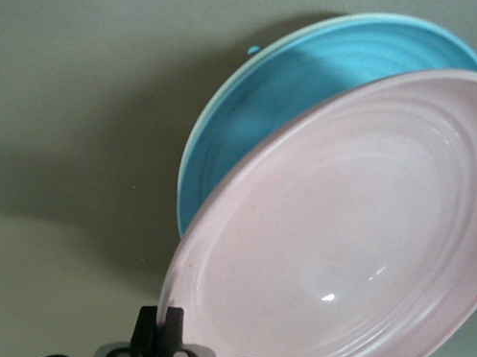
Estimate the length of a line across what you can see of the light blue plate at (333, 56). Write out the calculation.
Real size ≈ 14.5 cm
Opposite edges: (181, 163), (439, 26)
Size in pixels = √((439 − 181)² + (163 − 26)²) = 292 px
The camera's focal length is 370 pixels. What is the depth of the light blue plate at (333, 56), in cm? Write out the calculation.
Depth = focal length × real size / size in pixels = 370 × 14.5 / 292 = 18.4 cm
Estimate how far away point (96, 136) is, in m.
0.222
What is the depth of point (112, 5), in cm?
18.8
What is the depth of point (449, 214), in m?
0.198
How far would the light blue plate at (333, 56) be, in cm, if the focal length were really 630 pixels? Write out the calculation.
Depth = focal length × real size / size in pixels = 630 × 14.5 / 292 = 31.3 cm
